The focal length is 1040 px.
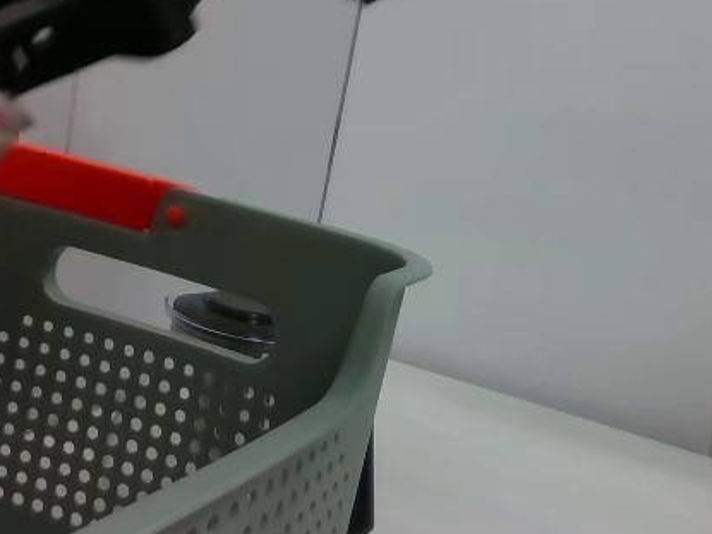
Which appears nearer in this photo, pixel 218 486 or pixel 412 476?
pixel 218 486

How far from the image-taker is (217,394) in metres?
0.43

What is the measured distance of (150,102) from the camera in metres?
0.97

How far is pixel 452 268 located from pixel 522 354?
0.10m

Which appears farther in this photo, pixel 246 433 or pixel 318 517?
pixel 246 433

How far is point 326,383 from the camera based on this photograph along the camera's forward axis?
0.41 m

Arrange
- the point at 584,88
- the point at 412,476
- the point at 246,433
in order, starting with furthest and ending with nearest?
the point at 584,88
the point at 412,476
the point at 246,433

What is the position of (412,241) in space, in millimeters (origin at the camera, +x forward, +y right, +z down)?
(937, 51, -23)

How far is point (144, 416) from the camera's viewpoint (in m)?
0.45

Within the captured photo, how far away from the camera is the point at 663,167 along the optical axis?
2.812 feet

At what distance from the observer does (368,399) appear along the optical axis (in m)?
0.33

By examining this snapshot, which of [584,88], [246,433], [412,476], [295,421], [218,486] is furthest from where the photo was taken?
[584,88]

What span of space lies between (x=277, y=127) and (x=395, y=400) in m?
0.28

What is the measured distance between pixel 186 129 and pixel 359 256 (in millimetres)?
599

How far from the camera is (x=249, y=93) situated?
0.94 metres

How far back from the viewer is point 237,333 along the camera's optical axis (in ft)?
1.69

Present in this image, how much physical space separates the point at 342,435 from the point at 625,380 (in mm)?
610

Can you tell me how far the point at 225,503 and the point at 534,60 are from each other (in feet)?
2.26

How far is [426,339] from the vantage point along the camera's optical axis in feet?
3.10

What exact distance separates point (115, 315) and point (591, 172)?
53.0cm

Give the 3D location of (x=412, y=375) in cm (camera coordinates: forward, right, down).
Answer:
(90.8, 4.9, 9.4)

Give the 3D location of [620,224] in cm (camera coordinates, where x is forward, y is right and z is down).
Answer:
(87.4, 22.2, -3.6)
